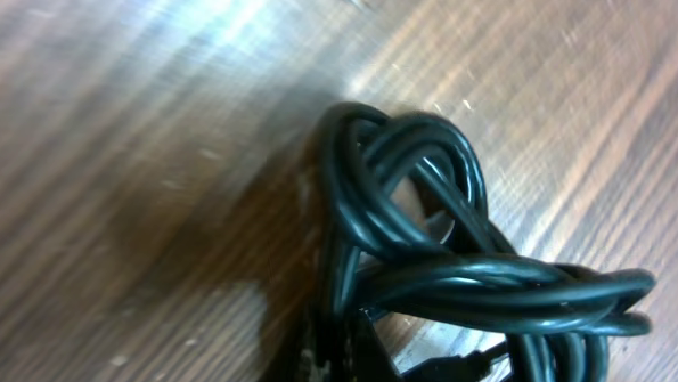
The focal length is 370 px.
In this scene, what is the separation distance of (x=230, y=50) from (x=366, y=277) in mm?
69

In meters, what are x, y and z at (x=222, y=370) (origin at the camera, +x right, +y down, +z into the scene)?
(-0.036, 0.056, 0.114)

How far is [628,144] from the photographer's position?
138 millimetres

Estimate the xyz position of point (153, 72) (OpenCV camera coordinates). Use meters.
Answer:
(-0.046, -0.029, 0.092)

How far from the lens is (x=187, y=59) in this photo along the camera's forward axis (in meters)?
0.094

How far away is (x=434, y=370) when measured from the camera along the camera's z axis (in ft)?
0.420

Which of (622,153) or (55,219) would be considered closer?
(55,219)

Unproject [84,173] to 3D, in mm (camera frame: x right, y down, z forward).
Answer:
(-64, -4, 93)

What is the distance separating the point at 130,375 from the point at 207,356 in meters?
0.022

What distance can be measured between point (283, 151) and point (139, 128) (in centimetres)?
3.7

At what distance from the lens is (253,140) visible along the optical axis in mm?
102

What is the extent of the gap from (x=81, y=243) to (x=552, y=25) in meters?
0.153

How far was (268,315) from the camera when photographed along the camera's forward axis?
0.373 feet

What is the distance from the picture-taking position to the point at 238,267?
108 millimetres

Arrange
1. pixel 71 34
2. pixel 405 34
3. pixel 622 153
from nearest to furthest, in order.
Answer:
pixel 71 34
pixel 405 34
pixel 622 153

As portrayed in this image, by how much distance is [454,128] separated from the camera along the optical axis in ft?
0.371

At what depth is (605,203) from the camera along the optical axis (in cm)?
14.1

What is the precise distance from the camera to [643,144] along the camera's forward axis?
0.458 ft

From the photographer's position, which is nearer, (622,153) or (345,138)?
(345,138)

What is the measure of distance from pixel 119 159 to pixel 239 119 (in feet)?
0.105

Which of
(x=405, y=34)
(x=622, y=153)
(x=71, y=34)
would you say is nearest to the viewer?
(x=71, y=34)

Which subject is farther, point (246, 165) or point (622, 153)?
point (622, 153)

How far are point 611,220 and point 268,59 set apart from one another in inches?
5.58
